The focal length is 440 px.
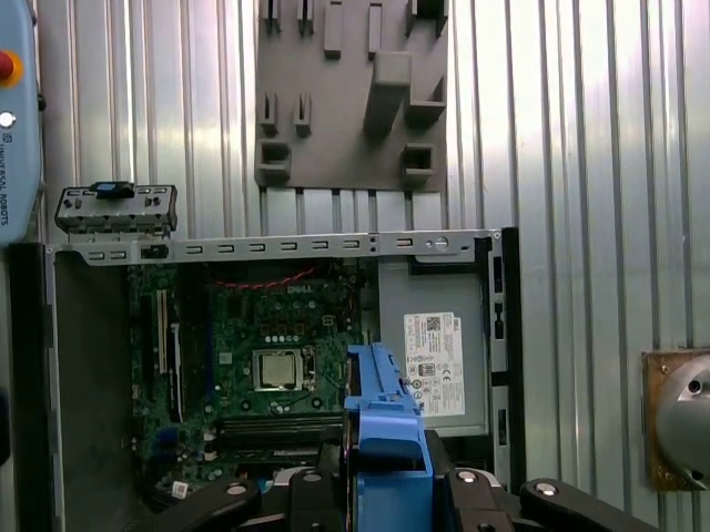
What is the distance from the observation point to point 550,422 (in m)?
0.492

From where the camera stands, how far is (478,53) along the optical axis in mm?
488

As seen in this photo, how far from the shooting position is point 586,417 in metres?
0.493

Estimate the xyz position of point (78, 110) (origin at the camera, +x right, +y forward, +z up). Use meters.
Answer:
(-0.301, 0.471, 0.175)

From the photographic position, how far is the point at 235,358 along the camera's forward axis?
1.509 ft

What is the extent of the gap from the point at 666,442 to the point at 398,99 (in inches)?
17.89

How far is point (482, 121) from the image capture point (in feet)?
1.600

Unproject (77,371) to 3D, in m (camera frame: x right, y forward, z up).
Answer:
(-0.216, 0.337, -0.078)

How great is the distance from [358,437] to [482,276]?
0.731 feet

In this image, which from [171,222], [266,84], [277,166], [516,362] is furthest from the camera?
[266,84]

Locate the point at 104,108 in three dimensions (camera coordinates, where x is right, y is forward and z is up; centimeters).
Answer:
(-27.2, 47.2, 17.8)

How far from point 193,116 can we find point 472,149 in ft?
1.010

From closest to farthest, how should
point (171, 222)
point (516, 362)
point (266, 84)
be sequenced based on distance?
point (516, 362) → point (171, 222) → point (266, 84)

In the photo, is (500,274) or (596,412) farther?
(596,412)

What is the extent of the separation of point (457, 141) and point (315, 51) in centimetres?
18.2

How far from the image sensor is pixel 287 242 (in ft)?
1.015

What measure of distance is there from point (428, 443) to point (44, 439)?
30.1cm

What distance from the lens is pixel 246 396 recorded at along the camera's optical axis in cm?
46.0

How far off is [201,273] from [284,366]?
0.421ft

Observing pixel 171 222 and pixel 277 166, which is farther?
pixel 277 166

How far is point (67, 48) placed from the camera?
0.471 m

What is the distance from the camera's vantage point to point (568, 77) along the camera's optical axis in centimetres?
49.2

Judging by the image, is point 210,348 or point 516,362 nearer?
point 516,362
